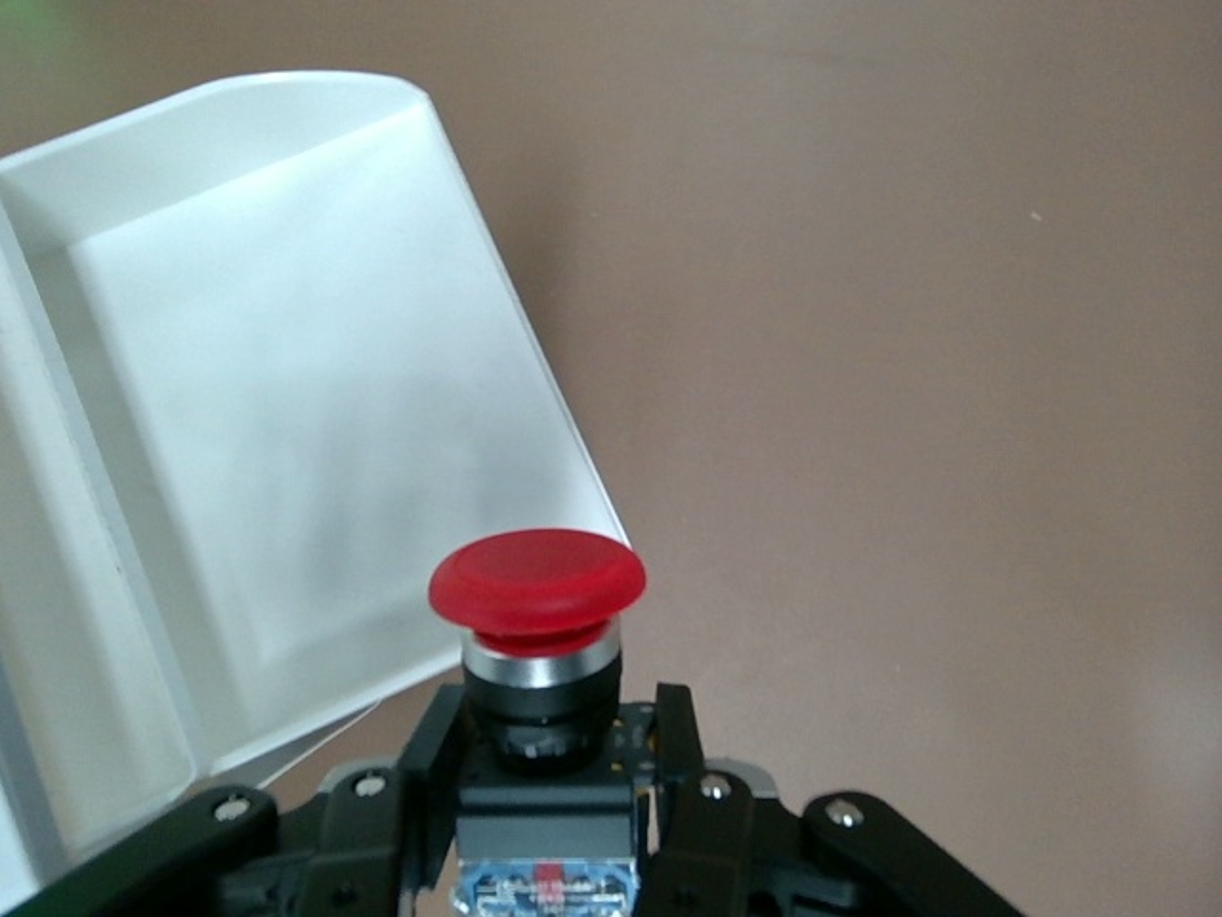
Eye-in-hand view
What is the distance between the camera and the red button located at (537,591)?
Its depth is about 12.7 centimetres.
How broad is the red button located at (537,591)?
I'd put it at 3.7 centimetres.
